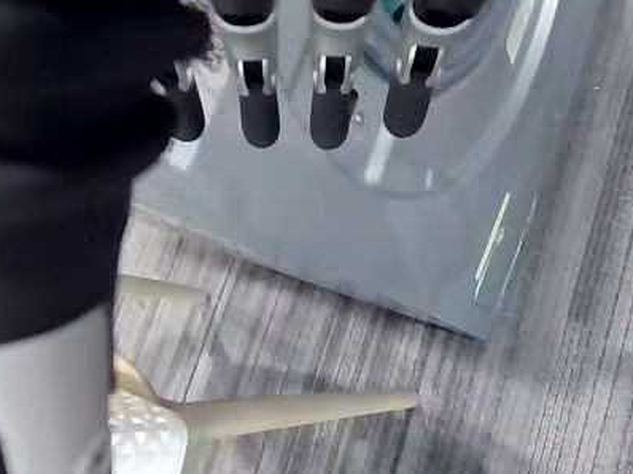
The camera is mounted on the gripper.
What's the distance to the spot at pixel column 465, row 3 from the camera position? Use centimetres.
Around 10.8cm.

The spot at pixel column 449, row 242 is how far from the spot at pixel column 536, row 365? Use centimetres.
It's about 23.1cm.

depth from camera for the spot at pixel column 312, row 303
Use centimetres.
It's roughly 65.1cm from the lens.

